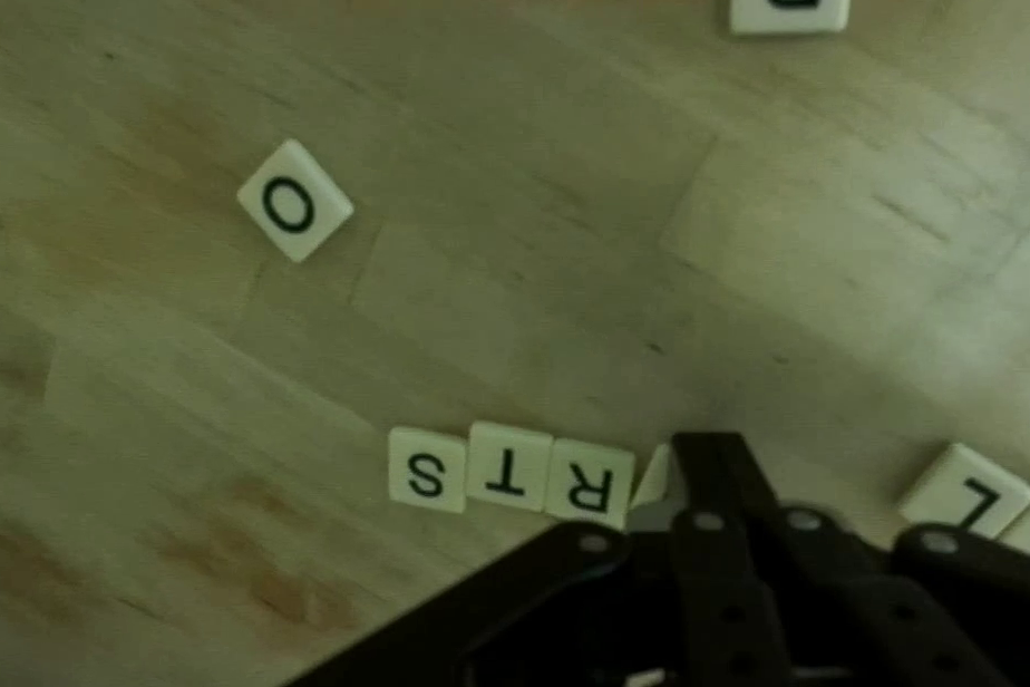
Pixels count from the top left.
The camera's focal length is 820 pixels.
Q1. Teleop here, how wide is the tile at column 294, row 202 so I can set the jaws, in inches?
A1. Around 0.7 in, I'd say.

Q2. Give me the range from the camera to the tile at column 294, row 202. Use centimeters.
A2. Around 16.7 cm.

